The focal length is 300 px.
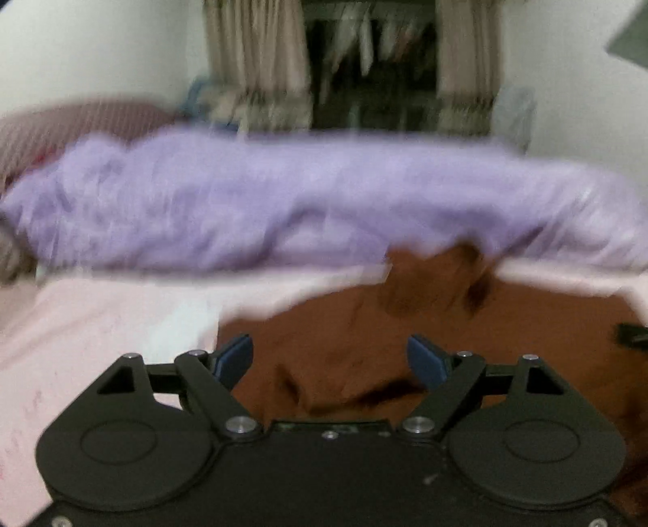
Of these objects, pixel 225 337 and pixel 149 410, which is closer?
pixel 149 410

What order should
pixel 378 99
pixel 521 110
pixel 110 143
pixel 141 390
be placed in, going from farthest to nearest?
1. pixel 378 99
2. pixel 521 110
3. pixel 110 143
4. pixel 141 390

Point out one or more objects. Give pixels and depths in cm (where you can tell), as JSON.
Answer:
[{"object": "pink bed sheet", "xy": [101, 324], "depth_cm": 32.7}, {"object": "purple blanket", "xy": [283, 194]}, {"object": "brown garment", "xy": [364, 345], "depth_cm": 26.9}]

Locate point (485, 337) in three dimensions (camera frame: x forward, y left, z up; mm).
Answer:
(263, -153, -72)

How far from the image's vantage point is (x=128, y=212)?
547 mm

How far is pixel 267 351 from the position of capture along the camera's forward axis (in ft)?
0.86

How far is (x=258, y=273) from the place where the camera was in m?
0.43

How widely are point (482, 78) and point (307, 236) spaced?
2.33m

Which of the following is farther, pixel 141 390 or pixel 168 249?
pixel 168 249

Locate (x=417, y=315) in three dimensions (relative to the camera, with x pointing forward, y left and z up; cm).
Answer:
(29.3, -8.8, -5.2)

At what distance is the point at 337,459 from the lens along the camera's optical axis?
0.05 meters

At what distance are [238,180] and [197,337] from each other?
1.335ft

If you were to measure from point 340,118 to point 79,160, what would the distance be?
2663 mm

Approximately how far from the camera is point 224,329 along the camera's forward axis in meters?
0.30

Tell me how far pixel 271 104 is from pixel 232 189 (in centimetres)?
174.0

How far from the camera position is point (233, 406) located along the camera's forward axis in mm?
67

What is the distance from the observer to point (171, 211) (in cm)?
49.9

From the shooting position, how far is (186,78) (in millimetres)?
2018
